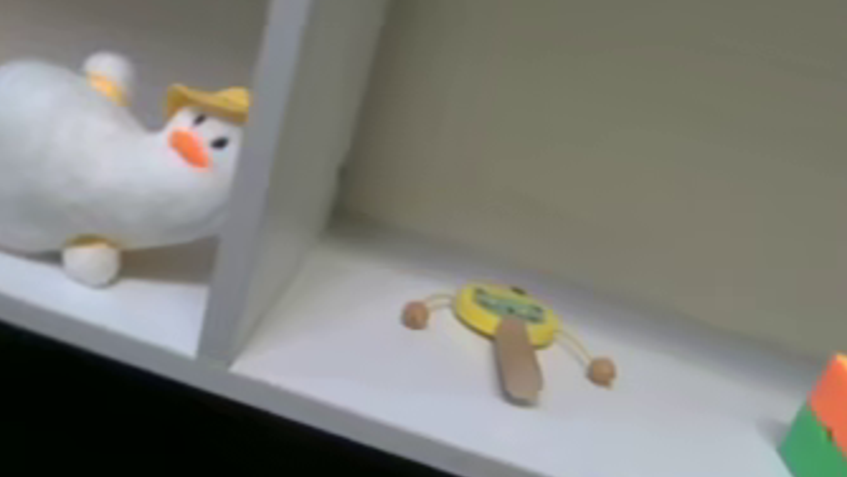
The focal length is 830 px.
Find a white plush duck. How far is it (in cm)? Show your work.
Position in the image: (77, 183)
Edge pixels: (7, 246), (56, 67)
Size in pixels = sqrt((56 - 7)^2 + (246 - 67)^2) = 186 px
Physical size: about 7.3 cm
Distance from the camera = focal length * physical size / size in pixels = 830 * 7.3 / 186 = 32.6 cm
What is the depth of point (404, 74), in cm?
44.8
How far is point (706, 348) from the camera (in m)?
0.45
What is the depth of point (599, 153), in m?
0.45
